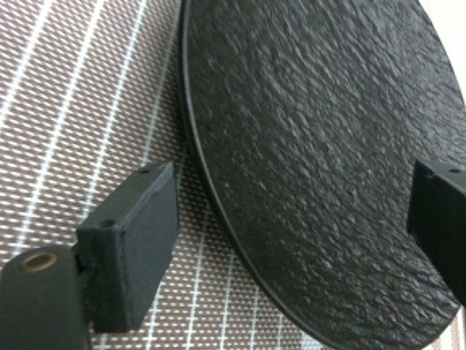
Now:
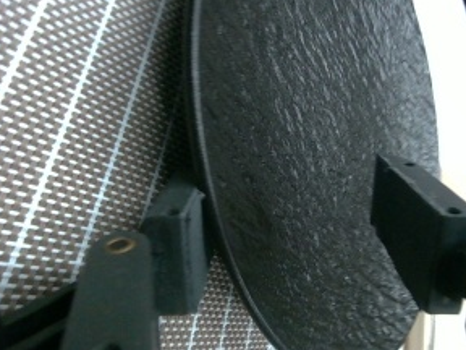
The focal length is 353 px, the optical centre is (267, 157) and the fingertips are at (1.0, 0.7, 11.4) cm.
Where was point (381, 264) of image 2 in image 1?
[416, 253]
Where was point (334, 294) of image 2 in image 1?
[360, 279]
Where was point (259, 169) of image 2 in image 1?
[266, 171]
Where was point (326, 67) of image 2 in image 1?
[328, 74]
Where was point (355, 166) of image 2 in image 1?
[374, 160]
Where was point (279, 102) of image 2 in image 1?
[281, 112]
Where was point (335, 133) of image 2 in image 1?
[347, 132]
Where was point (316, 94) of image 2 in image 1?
[321, 100]
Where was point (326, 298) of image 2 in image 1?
[350, 284]
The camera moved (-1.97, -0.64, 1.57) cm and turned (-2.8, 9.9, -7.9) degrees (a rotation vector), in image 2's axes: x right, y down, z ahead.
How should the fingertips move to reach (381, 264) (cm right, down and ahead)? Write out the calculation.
Match in image 1: (416, 253)
Lens distortion: small
Corrected for the turn = (416, 253) rotated by (2.8, -9.9, 7.9) degrees = (335, 245)
Disparity in x = 335 - 381 = -46 px
Pixels from centre = 335 - 267 = 68 px
Depth = (focal length * move right - pixels from centre * move ahead) / disparity = (353 * (-1.97) - 68 * 1.57) / (-46) = (-695.41 - 106.76) / (-46) = -802.17 / (-46) = 17.4 cm
Right of the camera = (x - centre x) * depth / focal length = (381 - 267) * 17.4 / 353 = 5.6 cm
Down from the camera = (y - centre y) * depth / focal length = (264 - 157) * 17.4 / 353 = 5.3 cm
Offset = (right, down, depth) - fingertips = (5.6, 5.3, 17.4) - (1.0, 0.7, 11.4) = (4.6, 4.6, 6.0) cm
Between the fingers? no
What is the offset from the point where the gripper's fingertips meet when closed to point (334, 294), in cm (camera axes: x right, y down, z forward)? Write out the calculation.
Match in image 1: (360, 279)
Lens distortion: small
Corrected for the turn = (360, 279) rotated by (2.8, -9.9, 7.9) degrees = (281, 264)
Disparity in x = 281 - 334 = -53 px
Pixels from centre = 281 - 267 = 14 px
Depth = (focal length * move right - pixels from centre * move ahead) / disparity = (353 * (-1.97) - 14 * 1.57) / (-53) = (-695.41 - 21.98) / (-53) = -717.39 / (-53) = 13.5 cm
Right of the camera = (x - centre x) * depth / focal length = (334 - 267) * 13.5 / 353 = 2.6 cm
Down from the camera = (y - centre y) * depth / focal length = (294 - 157) * 13.5 / 353 = 5.2 cm
Offset = (right, down, depth) - fingertips = (2.6, 5.2, 13.5) - (1.0, 0.7, 11.4) = (1.6, 4.5, 2.1) cm
Between the fingers? no
